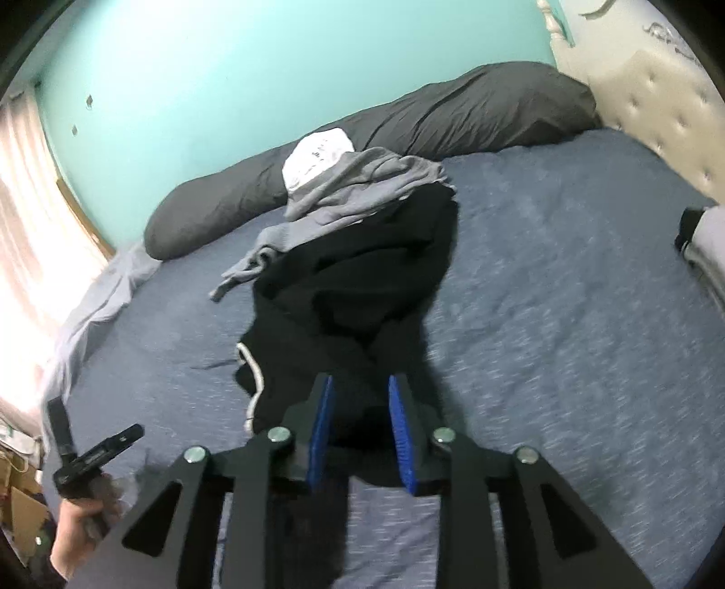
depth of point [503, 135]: 58.9 cm
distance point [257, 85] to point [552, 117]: 104.9 cm
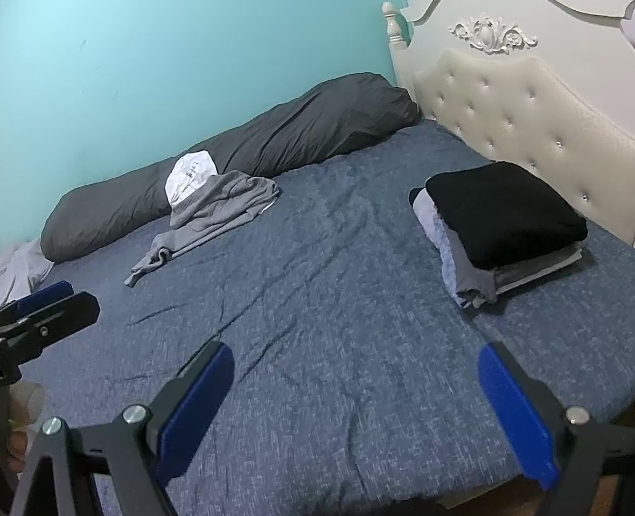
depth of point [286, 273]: 79.4 cm
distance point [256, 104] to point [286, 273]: 95.1 cm
